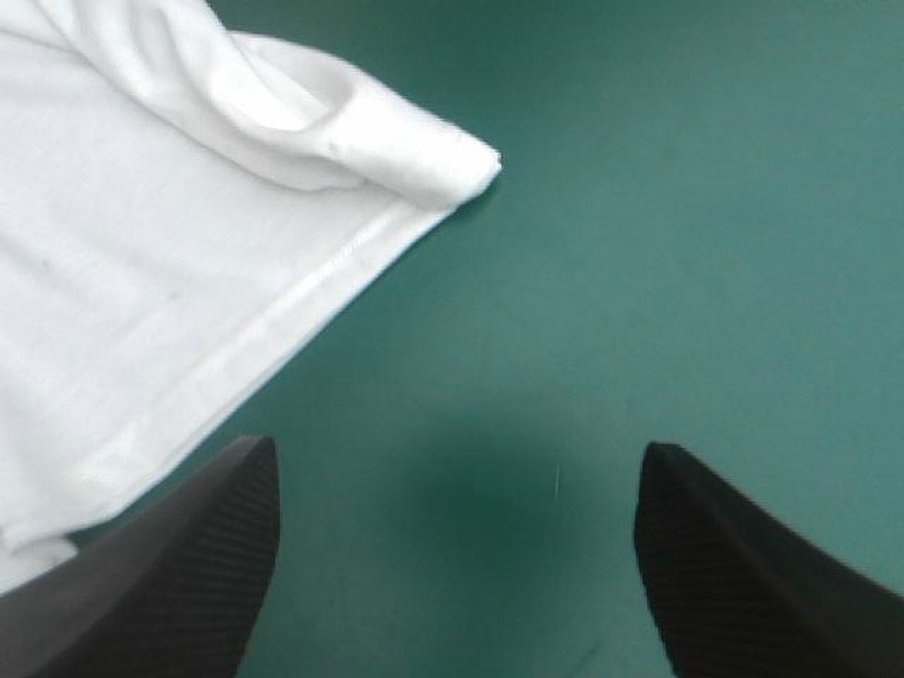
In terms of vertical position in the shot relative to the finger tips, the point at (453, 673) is further down.
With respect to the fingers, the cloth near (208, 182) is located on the left.
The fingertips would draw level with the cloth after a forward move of 17.4 centimetres.
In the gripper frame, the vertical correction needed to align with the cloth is 2.1 centimetres up.
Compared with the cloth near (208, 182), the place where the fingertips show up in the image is lower.
